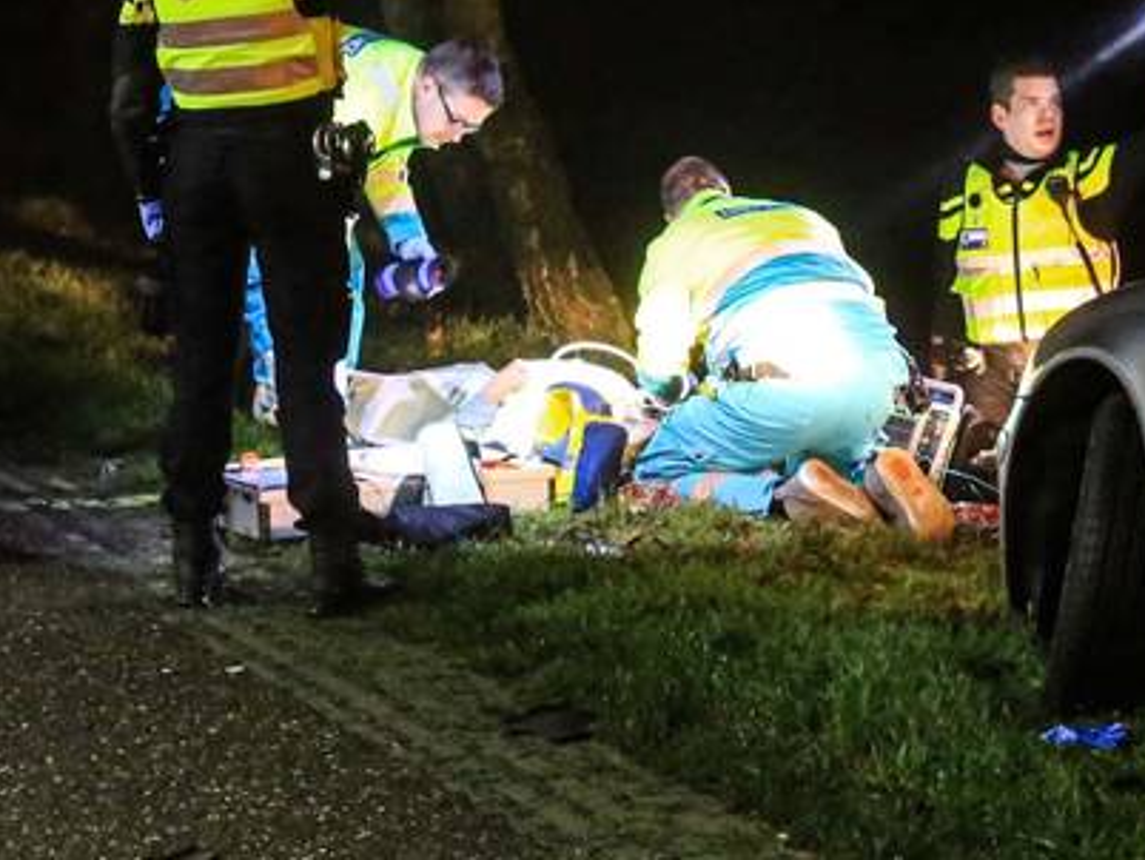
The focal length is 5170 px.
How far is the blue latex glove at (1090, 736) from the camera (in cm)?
1075.0
